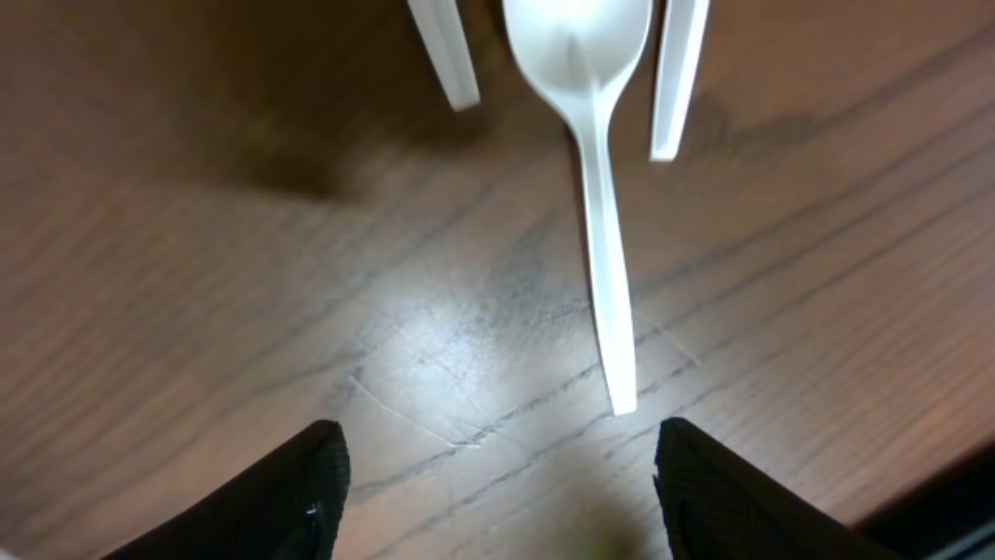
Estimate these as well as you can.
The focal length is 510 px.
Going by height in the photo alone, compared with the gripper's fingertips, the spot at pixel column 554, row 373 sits higher.
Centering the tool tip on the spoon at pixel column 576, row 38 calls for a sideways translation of 2.2cm right.
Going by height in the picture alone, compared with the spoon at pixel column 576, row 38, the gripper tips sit lower.
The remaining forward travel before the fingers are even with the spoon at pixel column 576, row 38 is 7.5cm.
